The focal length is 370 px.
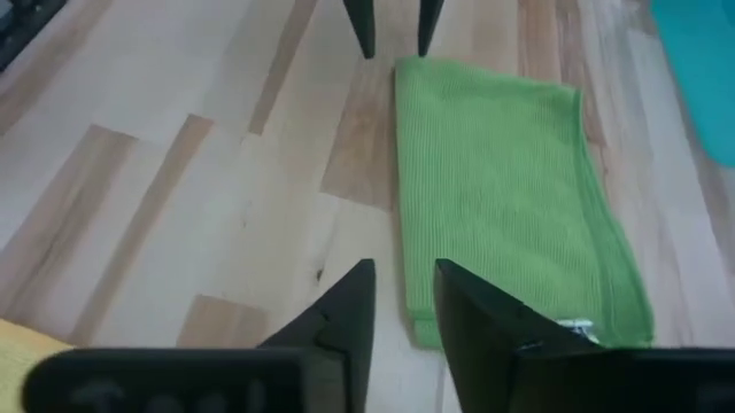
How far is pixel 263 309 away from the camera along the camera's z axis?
0.608ft

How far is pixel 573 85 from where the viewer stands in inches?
12.98

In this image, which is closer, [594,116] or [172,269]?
[172,269]

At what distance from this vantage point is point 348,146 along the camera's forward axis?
24.1cm

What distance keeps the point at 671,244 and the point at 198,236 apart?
0.326 m

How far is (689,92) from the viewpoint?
36.4cm

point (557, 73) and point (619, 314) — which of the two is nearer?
point (619, 314)

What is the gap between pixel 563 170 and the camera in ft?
0.909

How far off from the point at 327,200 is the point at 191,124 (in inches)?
3.66

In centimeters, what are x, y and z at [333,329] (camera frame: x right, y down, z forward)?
(-0.6, 2.1, 6.4)

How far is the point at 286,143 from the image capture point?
0.753ft

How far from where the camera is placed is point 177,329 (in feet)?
0.564

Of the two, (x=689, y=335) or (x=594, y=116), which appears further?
(x=594, y=116)

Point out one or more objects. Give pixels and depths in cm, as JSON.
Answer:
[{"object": "green towel", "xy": [505, 196], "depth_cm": 25.4}]

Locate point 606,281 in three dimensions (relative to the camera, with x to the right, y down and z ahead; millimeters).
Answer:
(159, 48, 243)

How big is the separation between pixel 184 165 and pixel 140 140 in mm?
29

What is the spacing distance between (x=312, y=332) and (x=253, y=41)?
250 mm

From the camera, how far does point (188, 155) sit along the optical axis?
0.211m
